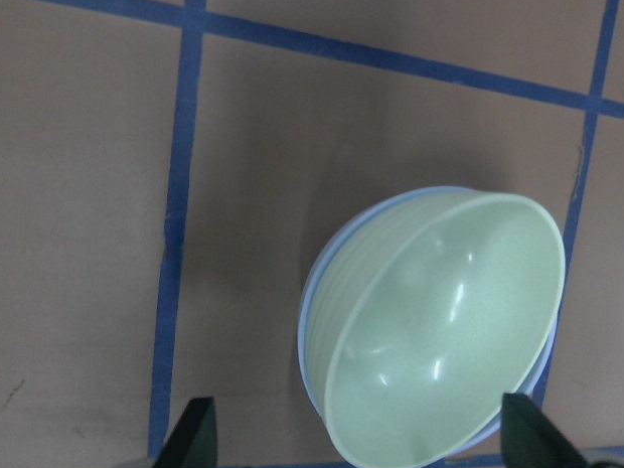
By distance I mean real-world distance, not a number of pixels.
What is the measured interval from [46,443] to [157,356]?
6.9 centimetres

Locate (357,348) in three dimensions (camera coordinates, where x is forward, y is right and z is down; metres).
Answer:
(0.256, 0.025, 0.063)

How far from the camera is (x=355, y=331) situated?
0.830 feet

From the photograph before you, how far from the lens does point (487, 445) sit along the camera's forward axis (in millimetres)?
307

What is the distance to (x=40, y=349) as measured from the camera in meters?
0.229

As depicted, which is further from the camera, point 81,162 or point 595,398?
point 595,398

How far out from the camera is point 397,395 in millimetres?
255

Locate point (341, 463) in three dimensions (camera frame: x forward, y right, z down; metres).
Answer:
(0.280, 0.018, 0.139)

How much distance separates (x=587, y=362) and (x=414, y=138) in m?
0.203

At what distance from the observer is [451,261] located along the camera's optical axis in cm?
25.7

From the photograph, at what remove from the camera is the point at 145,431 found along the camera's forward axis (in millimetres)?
248

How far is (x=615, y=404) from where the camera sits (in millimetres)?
330

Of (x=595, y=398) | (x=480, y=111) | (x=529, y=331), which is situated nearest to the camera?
(x=529, y=331)

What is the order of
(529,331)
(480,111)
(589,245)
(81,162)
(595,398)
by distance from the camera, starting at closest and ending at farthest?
(81,162) < (529,331) < (480,111) < (589,245) < (595,398)

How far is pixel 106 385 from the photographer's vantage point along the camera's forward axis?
23.9 cm

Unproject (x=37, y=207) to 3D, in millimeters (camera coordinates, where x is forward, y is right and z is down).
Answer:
(219, -128, -12)

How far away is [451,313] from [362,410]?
0.247 feet

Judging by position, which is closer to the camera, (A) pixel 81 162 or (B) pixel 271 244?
(A) pixel 81 162

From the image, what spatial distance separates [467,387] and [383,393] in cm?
4.6

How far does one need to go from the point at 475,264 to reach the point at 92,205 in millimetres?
199

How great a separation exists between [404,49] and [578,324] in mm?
215

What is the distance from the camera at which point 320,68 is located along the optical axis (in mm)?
243

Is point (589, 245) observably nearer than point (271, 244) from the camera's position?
No
